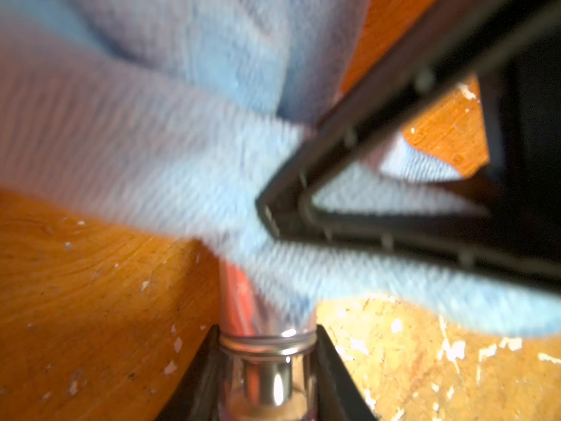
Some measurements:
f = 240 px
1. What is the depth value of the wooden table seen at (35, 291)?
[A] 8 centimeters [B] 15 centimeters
A
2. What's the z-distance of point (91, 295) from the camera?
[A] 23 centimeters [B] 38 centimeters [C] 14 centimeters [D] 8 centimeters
D
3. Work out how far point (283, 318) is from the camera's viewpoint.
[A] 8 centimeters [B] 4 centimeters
A
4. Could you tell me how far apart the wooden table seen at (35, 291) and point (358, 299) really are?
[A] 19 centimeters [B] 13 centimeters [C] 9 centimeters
B
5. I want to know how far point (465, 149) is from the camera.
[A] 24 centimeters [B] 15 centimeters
B
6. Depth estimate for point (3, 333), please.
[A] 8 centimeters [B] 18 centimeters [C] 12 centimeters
A
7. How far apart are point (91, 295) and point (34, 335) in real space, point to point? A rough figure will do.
2 centimeters
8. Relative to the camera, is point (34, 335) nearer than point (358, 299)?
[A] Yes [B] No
A
